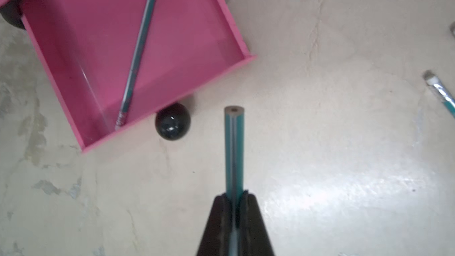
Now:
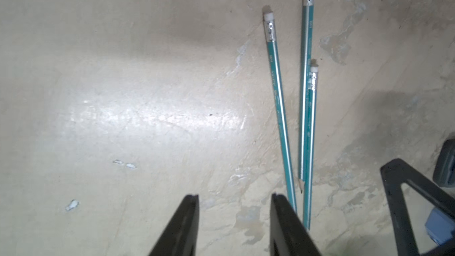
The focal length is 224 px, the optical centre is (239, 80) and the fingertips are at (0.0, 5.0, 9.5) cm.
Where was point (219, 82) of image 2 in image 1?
[408, 156]
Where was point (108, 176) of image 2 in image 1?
out of view
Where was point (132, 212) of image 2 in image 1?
out of view
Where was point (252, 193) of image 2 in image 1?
out of view
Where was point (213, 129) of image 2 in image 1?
[424, 205]
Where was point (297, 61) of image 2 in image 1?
out of view
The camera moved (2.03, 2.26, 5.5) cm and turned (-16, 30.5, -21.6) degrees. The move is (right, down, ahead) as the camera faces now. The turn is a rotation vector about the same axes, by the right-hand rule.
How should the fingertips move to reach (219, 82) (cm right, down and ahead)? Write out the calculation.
Match in image 1: (408, 156)
Lens distortion: small, but non-square pixels can throw off triangulation
Depth: about 16.6 cm
Right of the camera = (x - centre x) * depth / focal length = (219 - 239) * 16.6 / 224 = -1.5 cm
Down from the camera = (y - centre y) * depth / focal length = (82 - 80) * 16.6 / 224 = 0.1 cm
Offset = (right, down, depth) - fingertips = (-1.5, 0.1, 16.6) - (0.0, 5.0, 9.5) = (-1.5, -4.9, 7.1) cm
Between the fingers? no
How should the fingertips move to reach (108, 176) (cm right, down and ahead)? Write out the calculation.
Match in image 1: out of view, so can't triangulate
Depth: about 16.8 cm
Right of the camera: about -9.7 cm
Down from the camera: about 6.7 cm
Offset = (right, down, depth) - fingertips = (-9.7, 6.7, 16.8) - (0.0, 5.0, 9.5) = (-9.7, 1.7, 7.3) cm
Between the fingers? no
